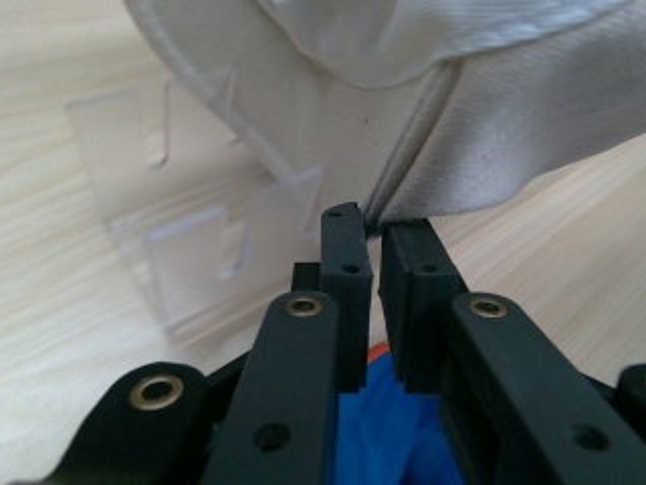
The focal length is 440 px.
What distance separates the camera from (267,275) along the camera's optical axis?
194 mm

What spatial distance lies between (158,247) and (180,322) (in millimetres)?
56

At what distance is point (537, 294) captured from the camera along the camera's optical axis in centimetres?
23.2

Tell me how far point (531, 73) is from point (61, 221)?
0.664ft

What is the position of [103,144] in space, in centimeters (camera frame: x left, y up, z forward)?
(8.5, 3.8, 17.4)

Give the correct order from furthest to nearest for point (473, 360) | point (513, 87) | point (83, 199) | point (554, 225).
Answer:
point (554, 225) → point (83, 199) → point (513, 87) → point (473, 360)

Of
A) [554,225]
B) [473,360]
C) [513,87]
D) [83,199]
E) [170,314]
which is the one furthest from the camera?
[554,225]

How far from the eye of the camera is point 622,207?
29.3cm

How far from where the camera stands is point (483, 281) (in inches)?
9.06

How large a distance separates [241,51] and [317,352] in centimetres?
14.0

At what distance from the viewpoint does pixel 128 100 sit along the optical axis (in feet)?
0.548

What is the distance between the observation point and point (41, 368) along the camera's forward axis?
166mm

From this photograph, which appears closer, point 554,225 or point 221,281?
point 221,281

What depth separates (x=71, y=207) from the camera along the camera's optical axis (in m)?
0.211

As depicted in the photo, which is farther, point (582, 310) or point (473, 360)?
point (582, 310)

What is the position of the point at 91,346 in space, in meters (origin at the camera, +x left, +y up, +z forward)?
(0.090, -0.041, 0.174)

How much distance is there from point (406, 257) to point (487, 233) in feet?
0.589

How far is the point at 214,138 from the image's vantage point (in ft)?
0.685

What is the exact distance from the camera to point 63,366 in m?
0.168

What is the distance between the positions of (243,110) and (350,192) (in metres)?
0.064

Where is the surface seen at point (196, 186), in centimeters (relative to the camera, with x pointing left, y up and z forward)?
(6.4, 2.8, 22.7)

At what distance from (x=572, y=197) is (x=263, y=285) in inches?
8.70
